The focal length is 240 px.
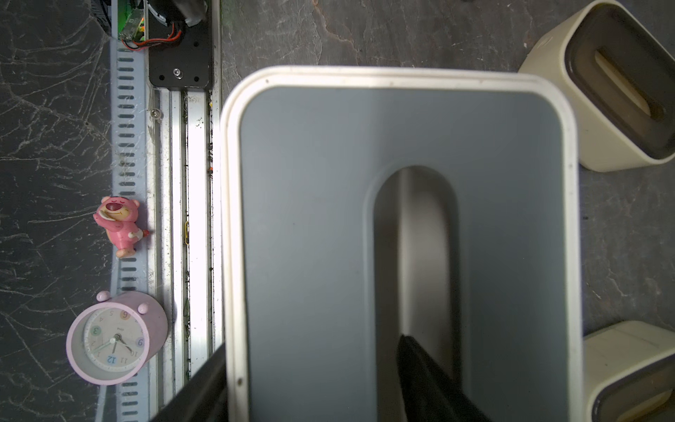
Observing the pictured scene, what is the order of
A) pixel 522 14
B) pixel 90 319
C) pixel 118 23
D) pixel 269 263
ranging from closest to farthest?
1. pixel 269 263
2. pixel 90 319
3. pixel 118 23
4. pixel 522 14

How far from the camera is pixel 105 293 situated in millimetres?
260

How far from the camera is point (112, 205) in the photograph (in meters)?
0.260

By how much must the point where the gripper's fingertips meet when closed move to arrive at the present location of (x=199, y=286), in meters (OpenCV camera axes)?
(-0.160, 0.038, 0.205)

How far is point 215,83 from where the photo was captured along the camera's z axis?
0.301 m

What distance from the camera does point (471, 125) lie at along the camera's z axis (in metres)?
0.080

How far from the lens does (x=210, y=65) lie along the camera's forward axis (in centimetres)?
29.6

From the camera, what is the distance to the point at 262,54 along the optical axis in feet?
1.007

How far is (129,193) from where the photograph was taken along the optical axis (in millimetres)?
288

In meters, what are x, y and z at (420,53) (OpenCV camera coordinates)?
(0.132, -0.205, 0.329)

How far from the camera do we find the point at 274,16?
0.308 m

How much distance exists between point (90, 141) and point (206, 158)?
132 mm

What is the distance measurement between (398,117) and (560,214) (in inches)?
2.48

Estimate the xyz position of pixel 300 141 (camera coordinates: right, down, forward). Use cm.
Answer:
(-0.8, -2.0, 7.3)

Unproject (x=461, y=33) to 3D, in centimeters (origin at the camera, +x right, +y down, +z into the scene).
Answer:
(19.3, -23.5, 33.5)

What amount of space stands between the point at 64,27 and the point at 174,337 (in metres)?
0.371

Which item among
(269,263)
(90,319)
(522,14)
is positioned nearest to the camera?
(269,263)

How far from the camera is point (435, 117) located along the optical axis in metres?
0.078

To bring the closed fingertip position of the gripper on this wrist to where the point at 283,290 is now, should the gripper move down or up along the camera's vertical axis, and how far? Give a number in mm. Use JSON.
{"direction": "up", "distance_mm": 28}

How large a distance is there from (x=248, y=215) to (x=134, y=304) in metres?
0.288

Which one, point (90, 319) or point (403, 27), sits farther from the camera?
point (403, 27)

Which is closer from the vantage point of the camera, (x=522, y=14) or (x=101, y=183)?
(x=101, y=183)

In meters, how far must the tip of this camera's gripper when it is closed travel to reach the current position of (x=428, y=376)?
0.038

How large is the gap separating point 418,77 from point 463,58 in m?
0.348

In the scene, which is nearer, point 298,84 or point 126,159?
point 298,84

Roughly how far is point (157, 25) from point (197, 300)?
31.5 cm

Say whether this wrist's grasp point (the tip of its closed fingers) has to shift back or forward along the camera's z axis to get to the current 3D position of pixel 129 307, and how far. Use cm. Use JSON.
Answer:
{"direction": "forward", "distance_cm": 16.0}
